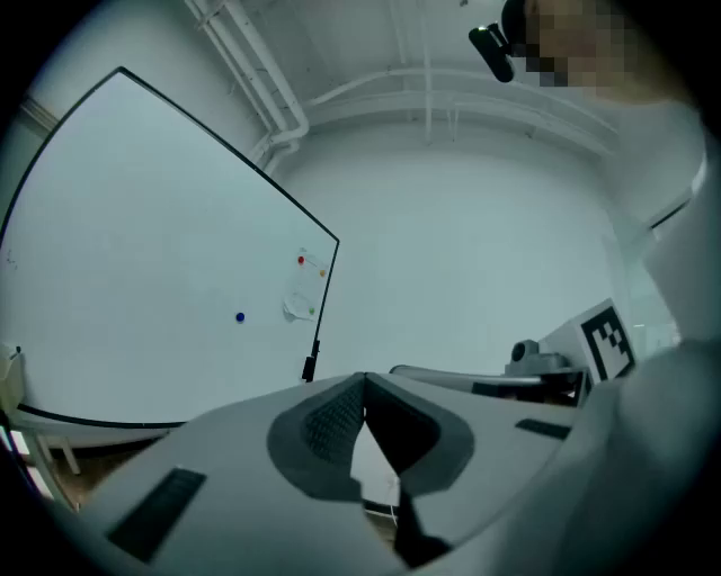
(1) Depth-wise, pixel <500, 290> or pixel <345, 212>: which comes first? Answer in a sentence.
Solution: Pixel <500, 290> is closest.
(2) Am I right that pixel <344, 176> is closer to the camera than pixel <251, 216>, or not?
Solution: no
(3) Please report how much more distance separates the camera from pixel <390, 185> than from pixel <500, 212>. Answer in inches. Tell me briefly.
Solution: 11.2 inches behind.
